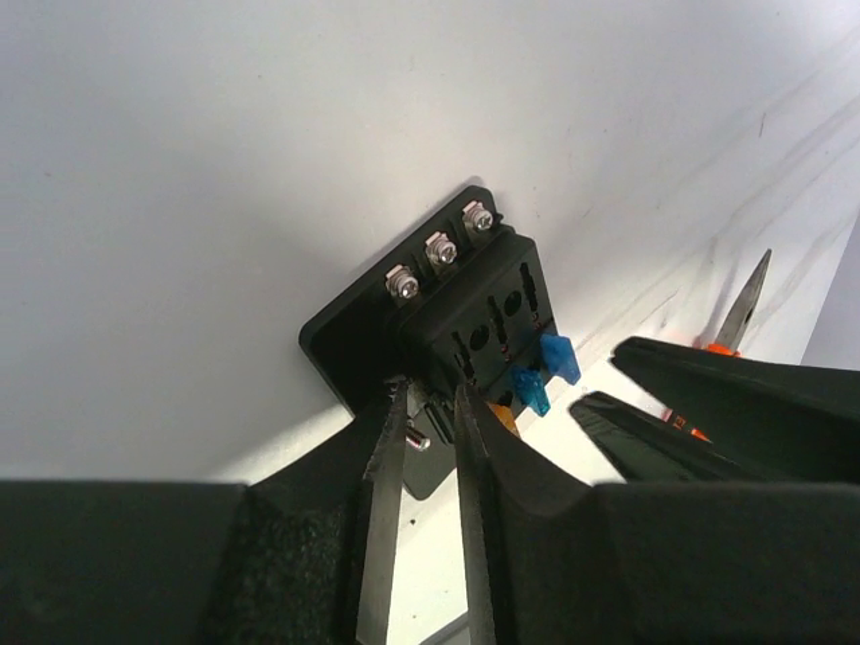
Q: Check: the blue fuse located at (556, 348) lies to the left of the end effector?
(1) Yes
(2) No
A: 2
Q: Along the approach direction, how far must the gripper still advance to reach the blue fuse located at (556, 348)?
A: 20 mm
